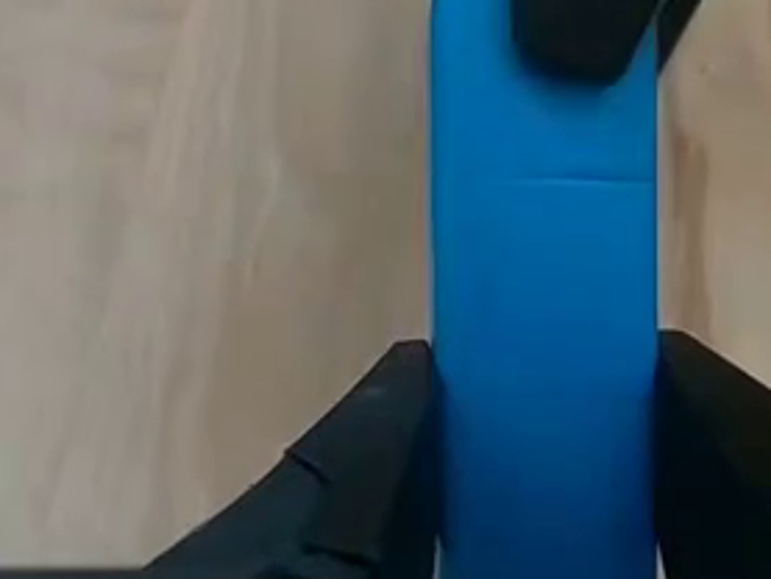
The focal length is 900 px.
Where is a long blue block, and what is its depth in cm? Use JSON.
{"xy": [546, 263], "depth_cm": 9.3}
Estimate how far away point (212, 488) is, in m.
0.173
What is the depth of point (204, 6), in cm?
22.0
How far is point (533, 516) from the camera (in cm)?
9.3
